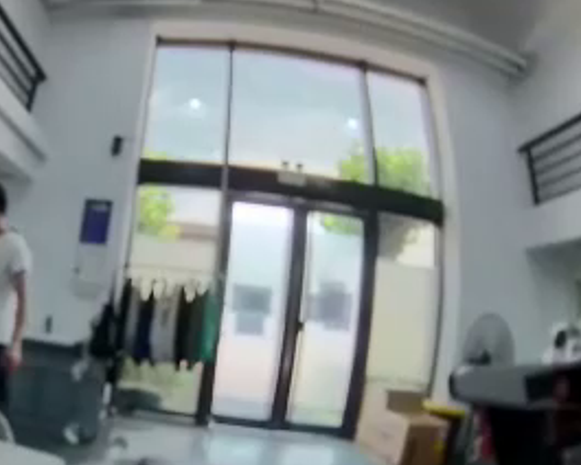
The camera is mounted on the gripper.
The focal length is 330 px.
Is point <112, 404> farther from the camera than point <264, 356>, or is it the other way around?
point <264, 356>
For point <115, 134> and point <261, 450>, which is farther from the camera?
point <115, 134>
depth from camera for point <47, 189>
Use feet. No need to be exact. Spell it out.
nine feet
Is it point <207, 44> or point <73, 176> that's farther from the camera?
point <207, 44>
